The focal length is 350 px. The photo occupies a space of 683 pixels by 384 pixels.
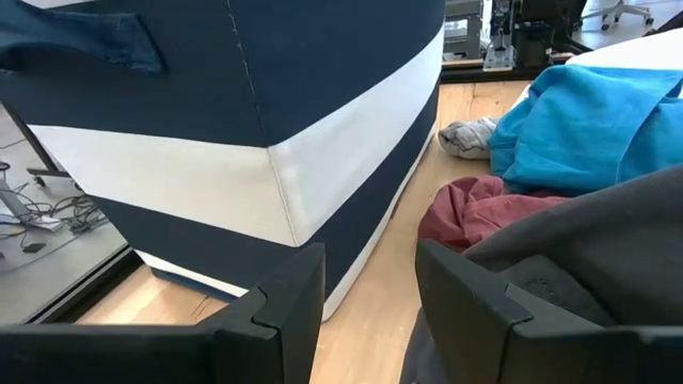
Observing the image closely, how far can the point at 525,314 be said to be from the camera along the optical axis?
2.40 inches

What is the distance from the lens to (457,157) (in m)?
0.429

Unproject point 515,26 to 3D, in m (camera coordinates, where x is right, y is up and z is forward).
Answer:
(0.303, 0.298, 0.604)

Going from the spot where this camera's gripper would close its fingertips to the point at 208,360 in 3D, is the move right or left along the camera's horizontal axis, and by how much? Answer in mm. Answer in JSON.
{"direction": "left", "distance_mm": 24}

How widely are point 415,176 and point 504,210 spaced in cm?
15.0

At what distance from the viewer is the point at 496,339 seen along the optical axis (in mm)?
62

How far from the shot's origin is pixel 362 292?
27.9cm

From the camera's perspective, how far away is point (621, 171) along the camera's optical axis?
0.267 metres

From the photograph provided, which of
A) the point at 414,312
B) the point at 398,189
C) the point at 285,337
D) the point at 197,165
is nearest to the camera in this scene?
the point at 285,337

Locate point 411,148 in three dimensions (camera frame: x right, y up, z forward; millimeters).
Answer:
(70, 48, 359)

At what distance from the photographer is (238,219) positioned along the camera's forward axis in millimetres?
210

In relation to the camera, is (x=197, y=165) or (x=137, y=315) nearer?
(x=197, y=165)

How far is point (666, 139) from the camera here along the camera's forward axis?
25.5 centimetres

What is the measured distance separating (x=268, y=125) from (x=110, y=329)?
12.9cm

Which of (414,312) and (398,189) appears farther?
(398,189)

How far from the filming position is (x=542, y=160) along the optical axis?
0.989 feet

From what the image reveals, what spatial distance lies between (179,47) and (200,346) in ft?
0.476

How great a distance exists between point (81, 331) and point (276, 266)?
0.195 meters

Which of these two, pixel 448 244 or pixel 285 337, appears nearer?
pixel 285 337

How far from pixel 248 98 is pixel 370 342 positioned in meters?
0.181

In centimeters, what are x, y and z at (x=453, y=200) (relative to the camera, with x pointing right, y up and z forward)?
(9.2, -0.4, 29.1)

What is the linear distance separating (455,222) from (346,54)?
15.8 centimetres

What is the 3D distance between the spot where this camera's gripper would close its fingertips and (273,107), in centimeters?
8.4

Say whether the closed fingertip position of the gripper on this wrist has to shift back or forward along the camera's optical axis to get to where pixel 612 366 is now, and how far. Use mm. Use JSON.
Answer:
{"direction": "back", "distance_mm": 71}

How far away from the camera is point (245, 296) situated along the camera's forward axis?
69 mm

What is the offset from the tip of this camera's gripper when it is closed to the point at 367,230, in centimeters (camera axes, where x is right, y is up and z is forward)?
(0.9, -1.1, 18.1)

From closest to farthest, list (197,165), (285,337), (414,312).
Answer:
1. (285,337)
2. (197,165)
3. (414,312)
